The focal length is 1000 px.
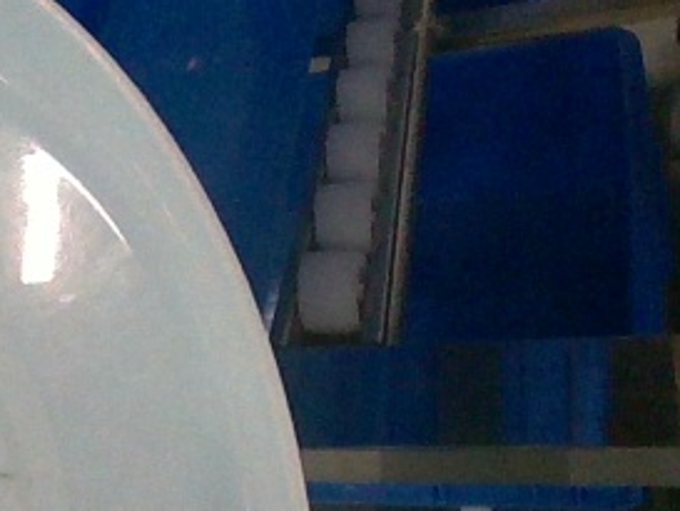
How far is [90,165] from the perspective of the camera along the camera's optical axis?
0.115m

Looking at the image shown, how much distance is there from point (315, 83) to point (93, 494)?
1.257 ft

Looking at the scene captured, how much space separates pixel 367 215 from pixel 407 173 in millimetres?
44

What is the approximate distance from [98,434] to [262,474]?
0.091ft

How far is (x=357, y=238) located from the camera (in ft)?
1.409

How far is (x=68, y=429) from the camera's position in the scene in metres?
0.114

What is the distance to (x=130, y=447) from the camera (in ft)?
0.364

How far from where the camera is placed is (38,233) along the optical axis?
4.67 inches

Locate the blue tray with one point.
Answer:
(526, 188)

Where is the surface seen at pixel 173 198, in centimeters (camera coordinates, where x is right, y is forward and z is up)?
(-1.7, 9.8, 0.6)

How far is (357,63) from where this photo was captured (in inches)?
19.72

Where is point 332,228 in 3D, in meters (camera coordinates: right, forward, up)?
(-0.004, 0.432, 0.011)

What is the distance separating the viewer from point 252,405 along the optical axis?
0.307 ft

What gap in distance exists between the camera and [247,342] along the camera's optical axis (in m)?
0.093
